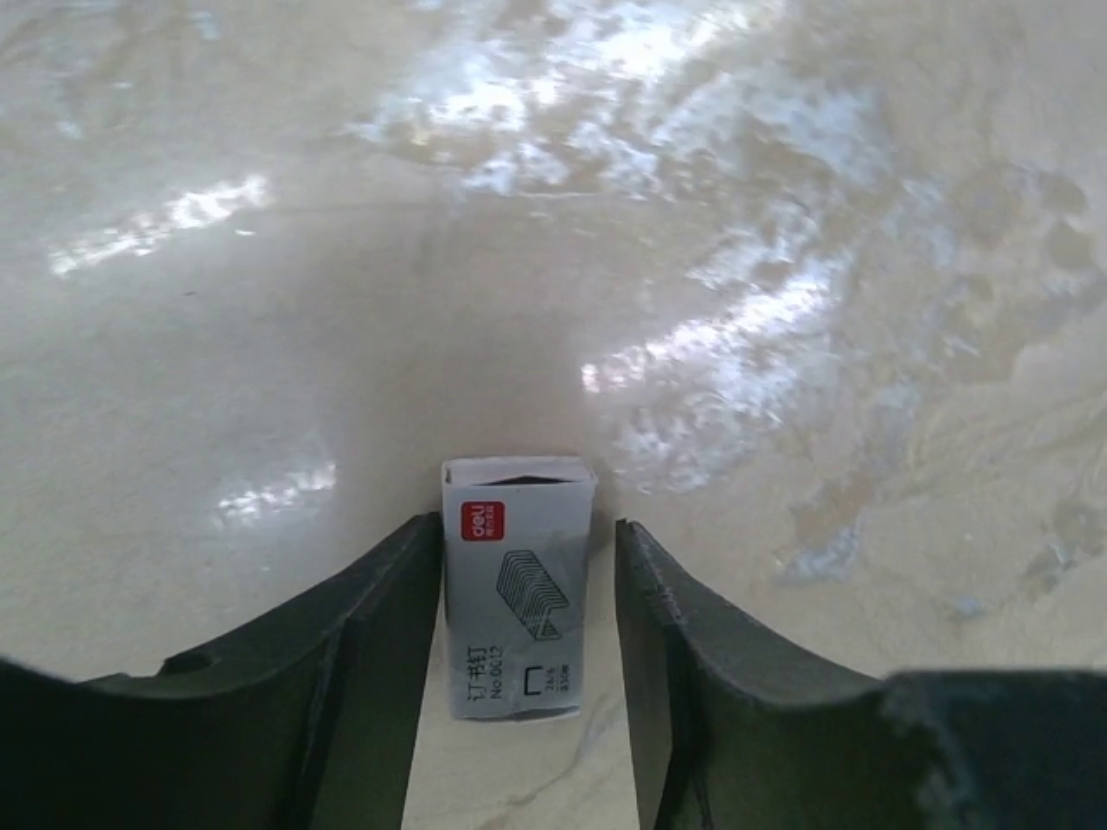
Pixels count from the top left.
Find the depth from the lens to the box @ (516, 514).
5.4 in
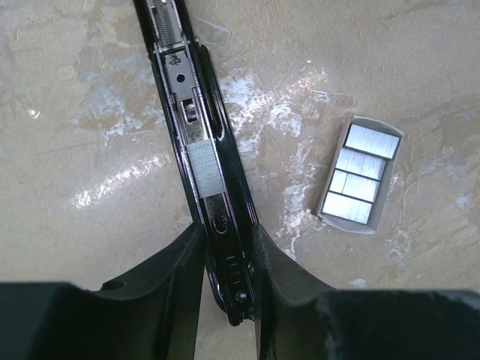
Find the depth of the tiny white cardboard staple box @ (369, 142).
6.0 in
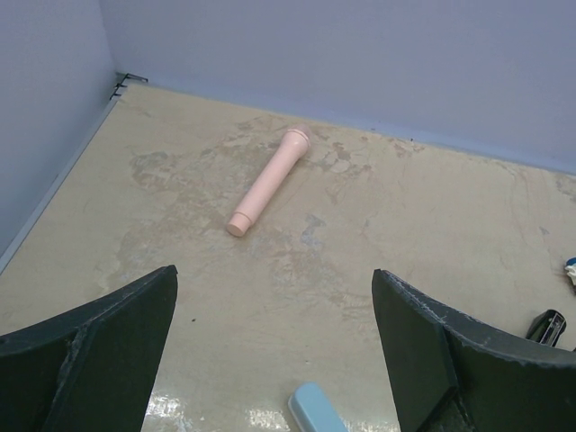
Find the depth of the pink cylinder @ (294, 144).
21.8 in
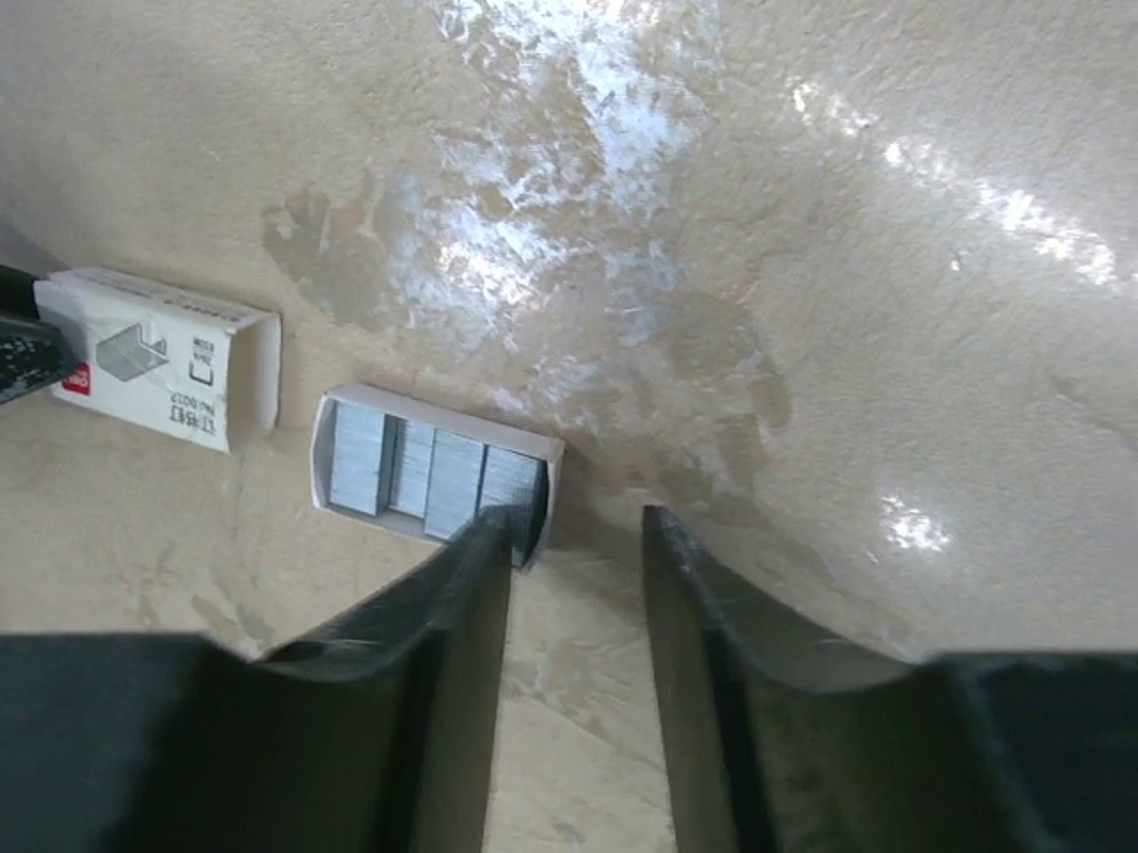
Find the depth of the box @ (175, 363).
6.3 in
